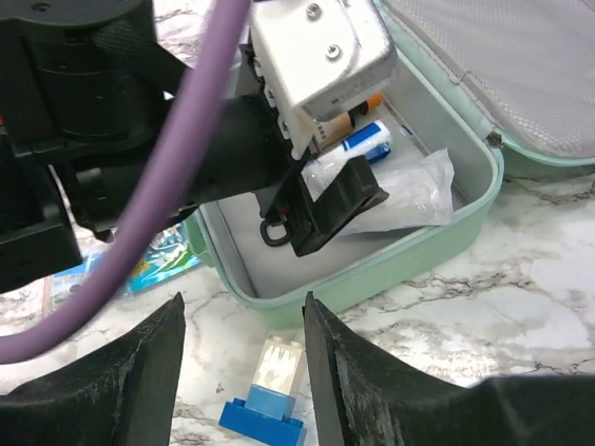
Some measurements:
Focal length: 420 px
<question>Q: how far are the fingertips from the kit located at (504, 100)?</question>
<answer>roughly 281 millimeters</answer>
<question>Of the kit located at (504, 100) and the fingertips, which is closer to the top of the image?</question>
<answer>the kit located at (504, 100)</answer>
